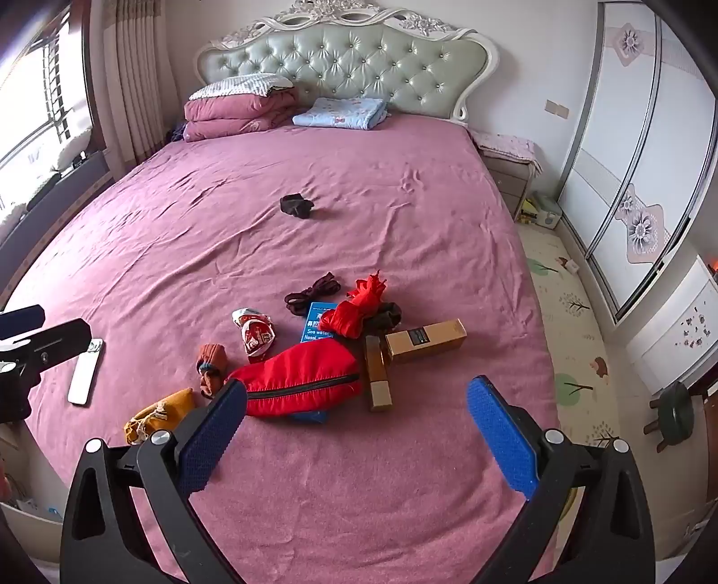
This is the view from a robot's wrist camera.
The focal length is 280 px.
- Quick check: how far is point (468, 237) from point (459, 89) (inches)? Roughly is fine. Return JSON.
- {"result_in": 54}
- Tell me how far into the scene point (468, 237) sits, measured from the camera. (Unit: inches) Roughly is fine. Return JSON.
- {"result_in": 24}
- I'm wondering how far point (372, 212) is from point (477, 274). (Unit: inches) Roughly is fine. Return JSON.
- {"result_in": 12}
